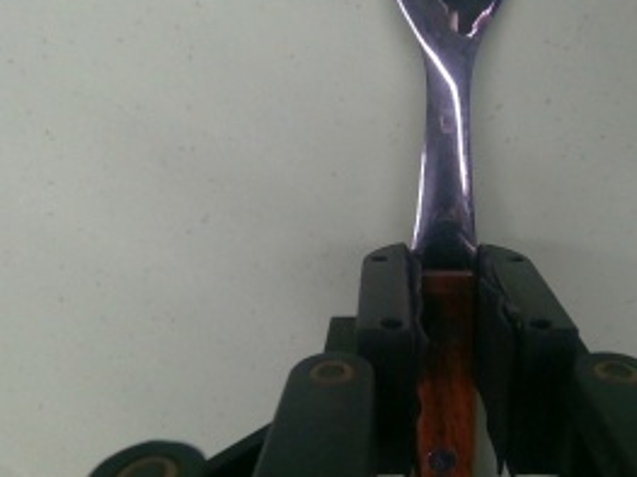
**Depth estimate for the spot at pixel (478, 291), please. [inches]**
3.3 inches

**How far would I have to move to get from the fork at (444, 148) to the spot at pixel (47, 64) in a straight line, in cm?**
9.1 centimetres

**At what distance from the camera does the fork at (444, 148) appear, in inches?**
3.7 inches

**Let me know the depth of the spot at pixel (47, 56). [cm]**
12.6 centimetres

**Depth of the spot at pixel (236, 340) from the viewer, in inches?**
5.1 inches

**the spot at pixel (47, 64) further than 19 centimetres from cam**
No

